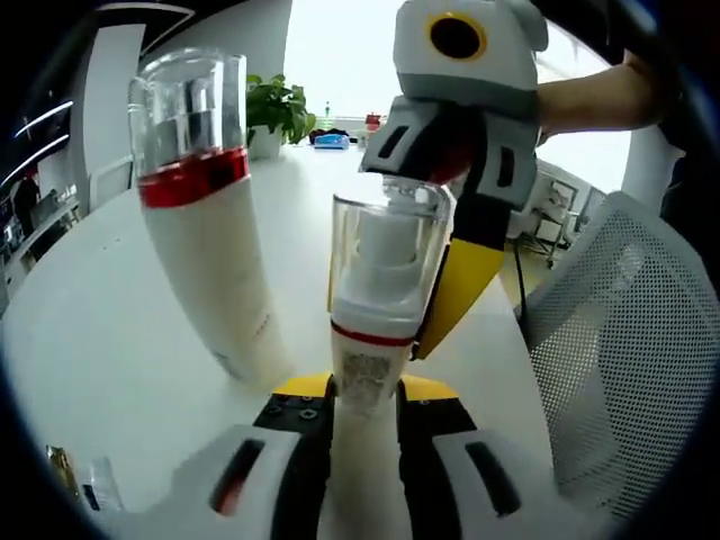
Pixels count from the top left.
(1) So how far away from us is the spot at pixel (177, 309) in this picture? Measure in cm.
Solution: 16.2
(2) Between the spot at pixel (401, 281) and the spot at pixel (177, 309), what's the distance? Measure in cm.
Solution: 20.8
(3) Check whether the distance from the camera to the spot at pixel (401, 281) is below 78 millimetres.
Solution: yes
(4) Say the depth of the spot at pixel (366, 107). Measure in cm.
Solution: 185.4
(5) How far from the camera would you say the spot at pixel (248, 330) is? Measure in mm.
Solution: 93
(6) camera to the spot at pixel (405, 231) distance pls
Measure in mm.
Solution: 53
